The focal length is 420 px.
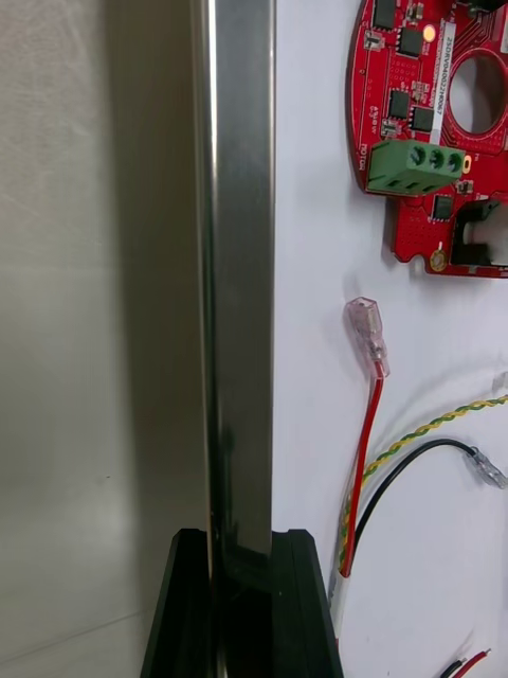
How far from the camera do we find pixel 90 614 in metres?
0.140

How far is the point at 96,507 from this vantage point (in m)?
0.133

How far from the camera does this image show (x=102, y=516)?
5.29 inches

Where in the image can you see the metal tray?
(238, 266)

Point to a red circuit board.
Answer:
[424, 128]
